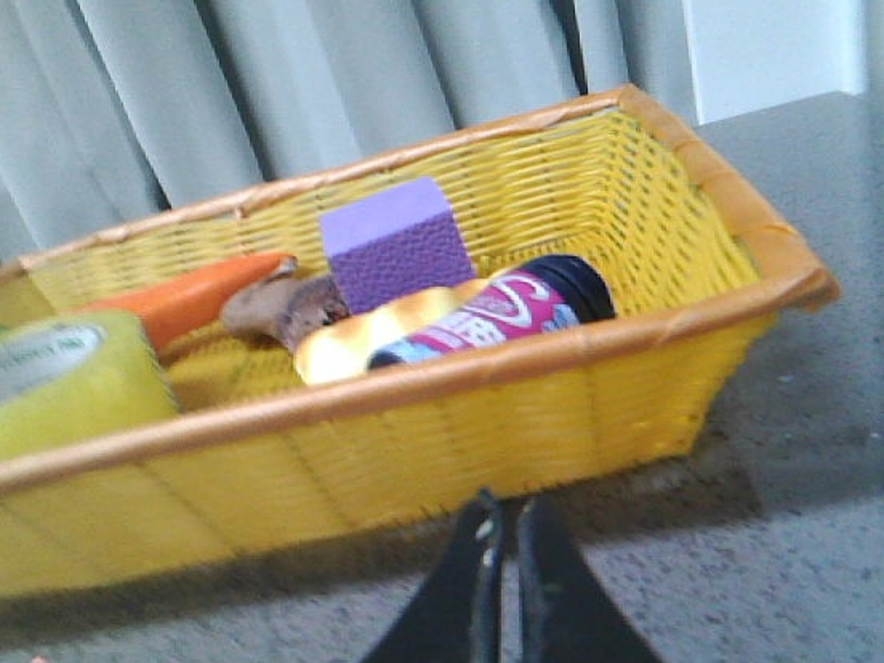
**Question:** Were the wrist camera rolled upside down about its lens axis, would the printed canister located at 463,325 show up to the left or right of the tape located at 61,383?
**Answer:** left

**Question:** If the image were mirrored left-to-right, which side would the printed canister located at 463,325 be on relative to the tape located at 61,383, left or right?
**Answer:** left

